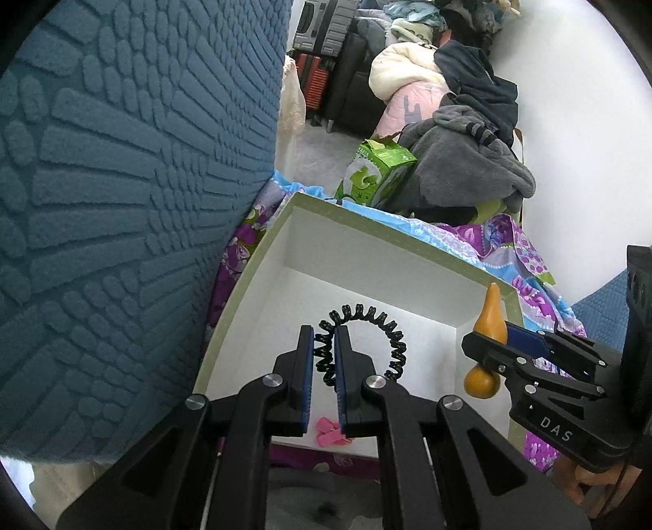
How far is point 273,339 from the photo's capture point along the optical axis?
23.0 centimetres

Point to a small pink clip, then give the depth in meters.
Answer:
(330,434), 0.183 meters

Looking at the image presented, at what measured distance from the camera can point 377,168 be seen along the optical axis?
614mm

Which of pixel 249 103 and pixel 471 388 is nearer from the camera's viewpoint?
pixel 471 388

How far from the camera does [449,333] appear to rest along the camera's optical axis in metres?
0.280

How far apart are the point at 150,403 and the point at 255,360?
123 millimetres

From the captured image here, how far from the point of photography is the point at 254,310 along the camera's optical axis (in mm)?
207

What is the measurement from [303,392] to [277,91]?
0.881ft

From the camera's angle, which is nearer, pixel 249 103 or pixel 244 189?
pixel 249 103

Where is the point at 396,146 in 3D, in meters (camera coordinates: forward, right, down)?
(0.681, 0.226, -0.374)

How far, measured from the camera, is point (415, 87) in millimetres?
704

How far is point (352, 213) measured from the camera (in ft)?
0.647

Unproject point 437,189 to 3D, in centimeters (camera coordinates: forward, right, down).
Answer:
(60.2, 30.8, -21.2)

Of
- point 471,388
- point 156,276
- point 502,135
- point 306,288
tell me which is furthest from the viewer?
point 502,135

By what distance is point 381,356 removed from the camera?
245mm

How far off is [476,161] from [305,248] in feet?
1.803

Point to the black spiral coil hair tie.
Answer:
(367, 338)

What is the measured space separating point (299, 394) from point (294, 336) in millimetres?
167

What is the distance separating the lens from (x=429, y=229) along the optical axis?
372mm
